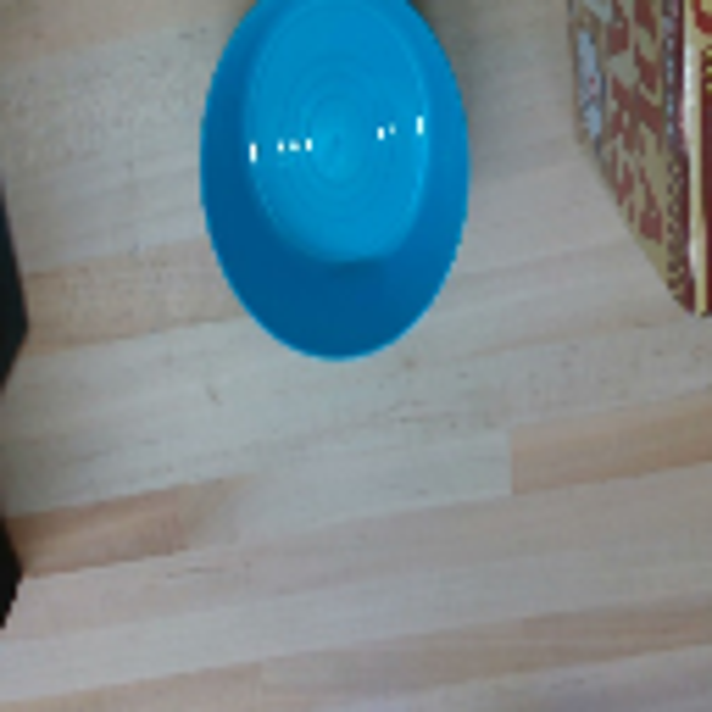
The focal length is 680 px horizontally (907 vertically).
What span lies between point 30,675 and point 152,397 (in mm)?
190

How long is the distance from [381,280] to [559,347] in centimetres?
10.9

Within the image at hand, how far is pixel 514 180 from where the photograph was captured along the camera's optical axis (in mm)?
364

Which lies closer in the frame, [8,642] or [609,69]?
[609,69]

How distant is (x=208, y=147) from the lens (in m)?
0.351

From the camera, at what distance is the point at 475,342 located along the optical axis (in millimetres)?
393

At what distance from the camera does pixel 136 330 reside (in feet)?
1.305

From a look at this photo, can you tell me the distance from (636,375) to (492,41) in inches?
6.52

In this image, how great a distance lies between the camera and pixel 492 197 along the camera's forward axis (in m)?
0.367

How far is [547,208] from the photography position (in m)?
0.368

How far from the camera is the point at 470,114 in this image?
14.10 inches

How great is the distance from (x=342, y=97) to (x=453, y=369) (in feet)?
0.428

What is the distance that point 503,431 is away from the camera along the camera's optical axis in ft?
1.345

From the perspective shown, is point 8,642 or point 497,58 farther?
point 8,642

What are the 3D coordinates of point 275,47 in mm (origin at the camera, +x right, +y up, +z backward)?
(-42, 119, -359)

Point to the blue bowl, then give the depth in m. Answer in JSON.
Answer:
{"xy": [336, 175], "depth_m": 0.375}

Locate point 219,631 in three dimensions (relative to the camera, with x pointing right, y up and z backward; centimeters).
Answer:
(-9.2, -13.8, -46.1)
